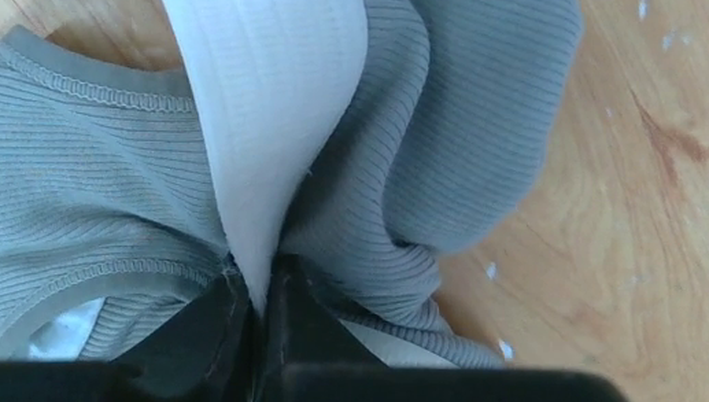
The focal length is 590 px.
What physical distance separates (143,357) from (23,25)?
0.295 ft

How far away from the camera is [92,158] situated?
0.129 metres

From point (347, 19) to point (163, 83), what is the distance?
0.042 meters

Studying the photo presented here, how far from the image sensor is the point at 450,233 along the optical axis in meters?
0.148

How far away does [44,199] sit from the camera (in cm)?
13.1

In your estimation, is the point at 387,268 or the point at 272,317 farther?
the point at 387,268

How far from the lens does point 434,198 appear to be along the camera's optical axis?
0.143 meters

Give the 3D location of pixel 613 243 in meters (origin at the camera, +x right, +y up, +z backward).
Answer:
(0.070, -0.011, -0.168)

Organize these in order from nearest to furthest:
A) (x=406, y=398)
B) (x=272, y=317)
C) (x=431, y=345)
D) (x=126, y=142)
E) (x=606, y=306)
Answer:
(x=406, y=398) → (x=272, y=317) → (x=126, y=142) → (x=431, y=345) → (x=606, y=306)

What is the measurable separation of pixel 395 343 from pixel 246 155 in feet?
0.198

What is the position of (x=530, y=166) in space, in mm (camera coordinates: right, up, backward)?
(40, 8, -141)

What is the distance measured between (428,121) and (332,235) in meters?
0.035

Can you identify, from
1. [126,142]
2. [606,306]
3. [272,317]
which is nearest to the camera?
[272,317]

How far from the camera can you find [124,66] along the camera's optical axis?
125mm

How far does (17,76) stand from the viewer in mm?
121

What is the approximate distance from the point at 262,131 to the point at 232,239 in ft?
0.079

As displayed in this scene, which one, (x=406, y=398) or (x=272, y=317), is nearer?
(x=406, y=398)

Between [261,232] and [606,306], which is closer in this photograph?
[261,232]

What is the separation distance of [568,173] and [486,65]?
0.043 meters

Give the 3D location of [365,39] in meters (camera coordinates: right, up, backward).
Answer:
(0.002, 0.035, -0.129)

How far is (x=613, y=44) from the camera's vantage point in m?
0.148

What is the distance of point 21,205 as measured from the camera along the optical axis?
130 millimetres

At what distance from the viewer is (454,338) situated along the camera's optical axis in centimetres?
16.2
